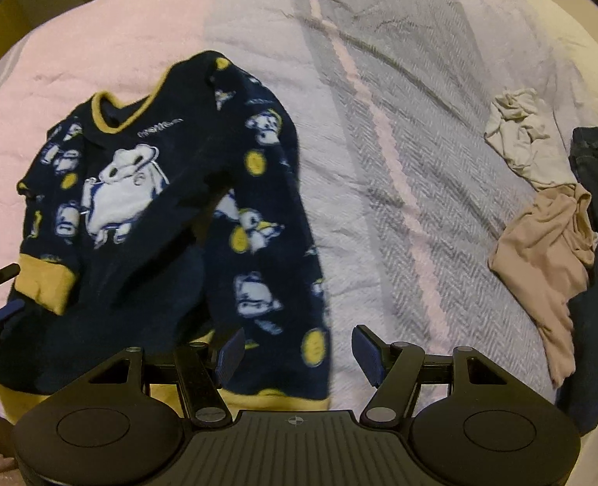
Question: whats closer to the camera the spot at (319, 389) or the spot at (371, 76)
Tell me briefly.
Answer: Going with the spot at (319, 389).

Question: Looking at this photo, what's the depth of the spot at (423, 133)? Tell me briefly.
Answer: Approximately 36.2 cm.

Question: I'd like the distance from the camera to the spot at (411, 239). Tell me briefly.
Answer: Roughly 30.3 cm.

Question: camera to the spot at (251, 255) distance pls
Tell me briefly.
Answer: It's about 27.5 cm away.

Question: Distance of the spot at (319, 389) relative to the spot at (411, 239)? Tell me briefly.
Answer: Roughly 18.9 cm.

